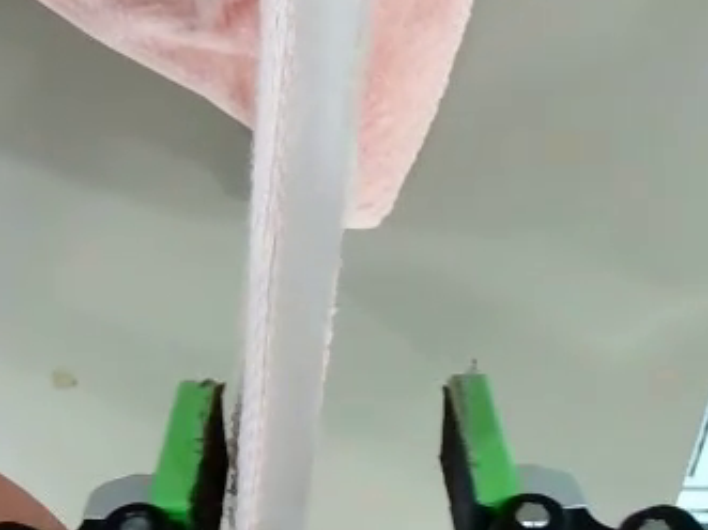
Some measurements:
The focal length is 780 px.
The distance between the lens and the point at [334, 505] is 594 mm.
From the viewpoint of this photo, the point at [488, 28] is 477 mm away.
The point at [120, 78] sits 494 mm from the camera.
Comparing the point at [60, 417] with the point at [565, 90], the object at greater depth is the point at [60, 417].
